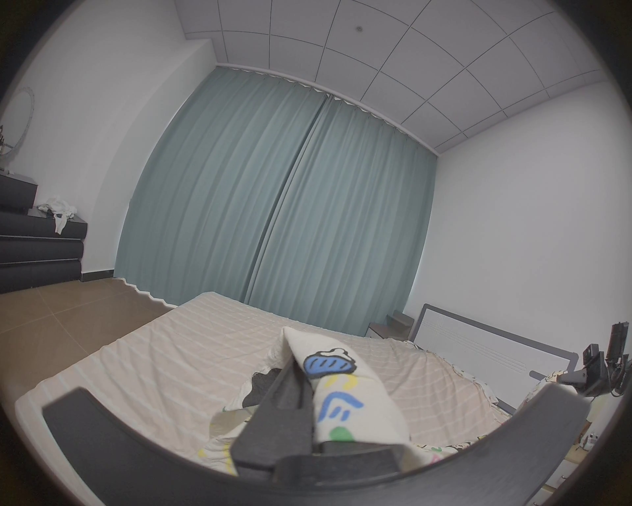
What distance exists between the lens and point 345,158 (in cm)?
166.3

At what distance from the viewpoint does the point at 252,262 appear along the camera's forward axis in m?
1.508

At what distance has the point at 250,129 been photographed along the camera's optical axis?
145.6 cm

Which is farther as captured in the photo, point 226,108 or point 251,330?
point 226,108

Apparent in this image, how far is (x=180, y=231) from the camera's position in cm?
136.8

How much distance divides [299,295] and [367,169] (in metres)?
1.518

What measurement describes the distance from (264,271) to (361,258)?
3.158 ft

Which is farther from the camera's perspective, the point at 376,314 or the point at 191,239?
the point at 376,314

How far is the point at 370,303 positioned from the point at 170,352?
5.685 feet

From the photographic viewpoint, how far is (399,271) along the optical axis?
1.815 metres

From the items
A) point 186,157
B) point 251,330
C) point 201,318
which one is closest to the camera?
point 201,318

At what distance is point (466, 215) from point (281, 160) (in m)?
1.942

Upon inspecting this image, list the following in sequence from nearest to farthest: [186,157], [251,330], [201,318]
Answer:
1. [201,318]
2. [251,330]
3. [186,157]

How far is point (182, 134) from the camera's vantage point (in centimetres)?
131.6

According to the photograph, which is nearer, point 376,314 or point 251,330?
point 251,330

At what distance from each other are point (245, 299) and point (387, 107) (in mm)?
2667

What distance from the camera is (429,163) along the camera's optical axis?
6.247ft

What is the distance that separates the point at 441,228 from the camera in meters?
1.653

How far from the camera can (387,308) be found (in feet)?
6.041

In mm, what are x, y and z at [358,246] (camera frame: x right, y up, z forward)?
(440, 71, 1694)

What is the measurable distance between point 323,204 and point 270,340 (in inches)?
49.85

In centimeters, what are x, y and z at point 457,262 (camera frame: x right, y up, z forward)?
(136.8, -8.8, 134.1)

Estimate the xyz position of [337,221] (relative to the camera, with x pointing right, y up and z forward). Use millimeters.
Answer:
(226, 308, 1648)
